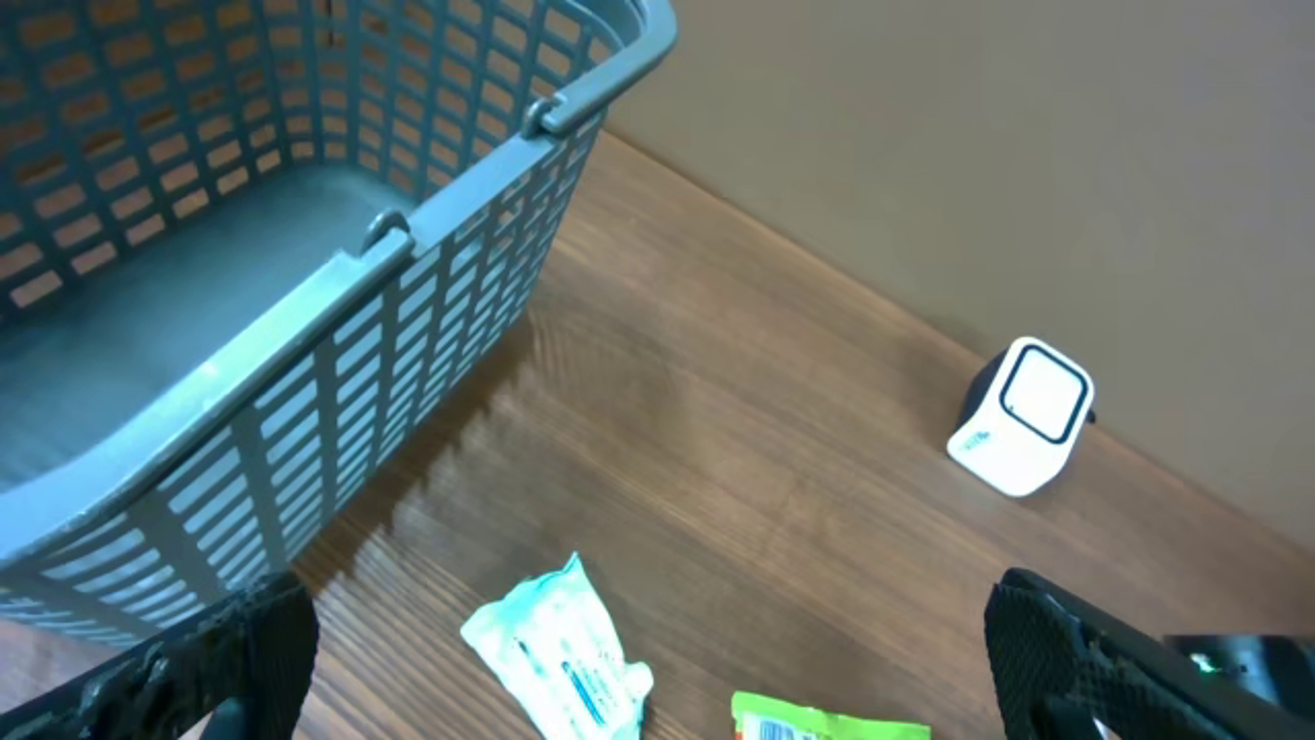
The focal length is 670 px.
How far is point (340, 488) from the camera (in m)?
0.365
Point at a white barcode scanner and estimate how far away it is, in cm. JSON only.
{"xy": [1024, 414], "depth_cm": 59.9}
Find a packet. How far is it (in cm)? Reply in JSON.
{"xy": [541, 636], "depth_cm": 40.4}
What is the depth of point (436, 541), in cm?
44.2
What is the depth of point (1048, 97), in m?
0.552
